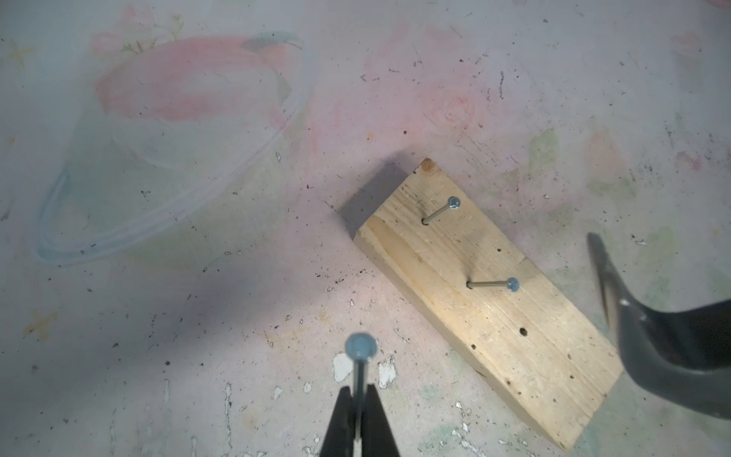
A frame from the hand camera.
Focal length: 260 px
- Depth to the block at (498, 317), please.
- Estimated at 0.181 metres.
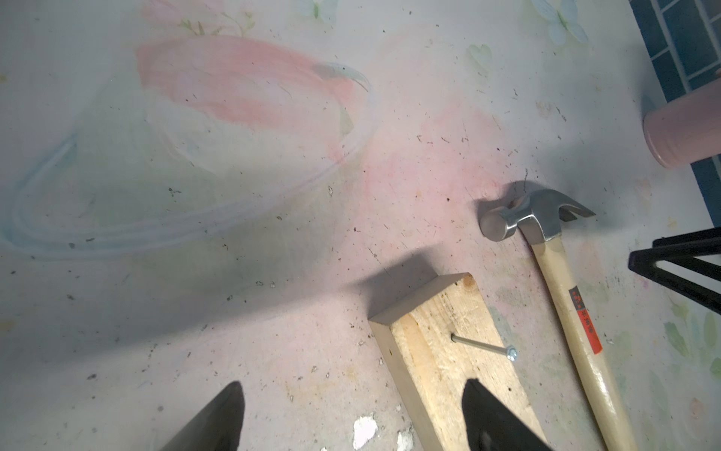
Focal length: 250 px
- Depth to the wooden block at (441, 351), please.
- Estimated at 0.173 metres.
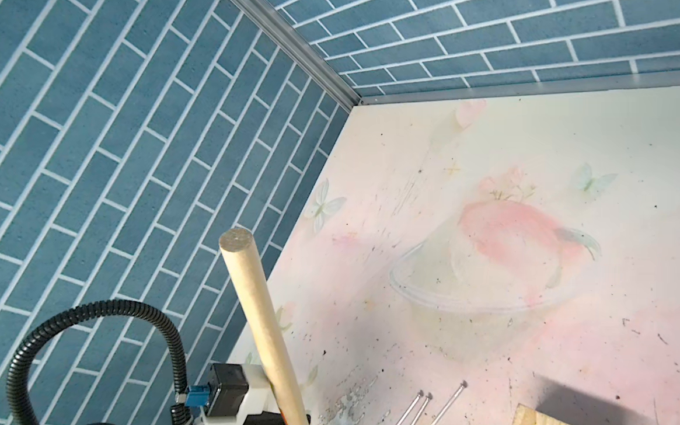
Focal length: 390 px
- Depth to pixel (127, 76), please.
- Estimated at 0.682 metres.
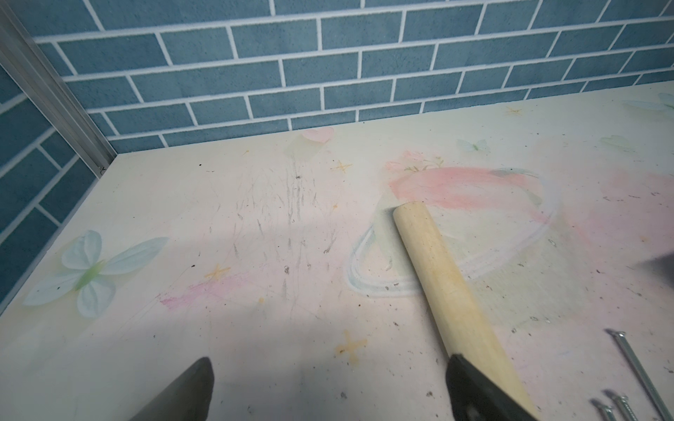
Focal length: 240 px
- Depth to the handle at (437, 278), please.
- Estimated at 0.186 metres.
